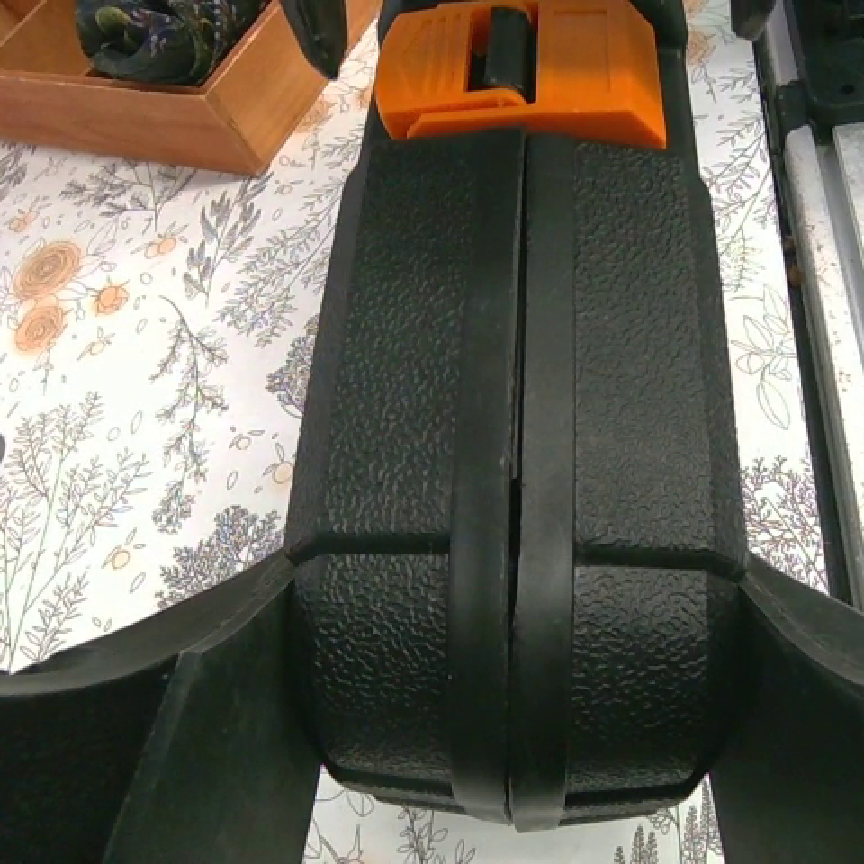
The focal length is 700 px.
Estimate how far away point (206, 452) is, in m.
0.29
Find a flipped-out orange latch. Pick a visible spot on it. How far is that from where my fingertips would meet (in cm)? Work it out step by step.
Where the fingertips would meet: pixel (515, 528), depth ≈ 14.9 cm
Flipped-out orange latch: pixel (594, 72), depth ≈ 12.4 cm
Forward = object depth - fingertip depth = 12.4 - 14.9 = -2.5 cm
Right of the fingertips ≈ 1.5 cm
Down from the fingertips ≈ -8.4 cm
Distance = √(forward² + right² + down²) = √((-2.5)² + 1.5² + (-8.4)²) = 8.9 cm
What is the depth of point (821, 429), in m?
0.24
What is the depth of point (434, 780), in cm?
9.6
